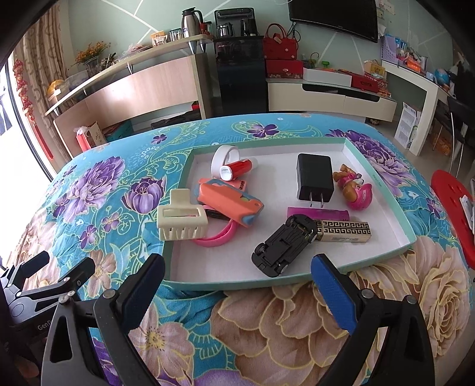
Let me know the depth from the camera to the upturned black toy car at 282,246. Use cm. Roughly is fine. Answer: It's about 16 cm away.
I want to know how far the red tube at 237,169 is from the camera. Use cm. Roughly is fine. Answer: Close to 24 cm.
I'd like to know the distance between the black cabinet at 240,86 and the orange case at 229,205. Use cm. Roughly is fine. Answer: Estimated: 119 cm.
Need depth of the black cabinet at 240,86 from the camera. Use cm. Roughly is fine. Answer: About 106 cm.
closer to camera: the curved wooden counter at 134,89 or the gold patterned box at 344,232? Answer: the gold patterned box
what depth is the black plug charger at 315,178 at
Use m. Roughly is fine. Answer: It's 0.18 m away.
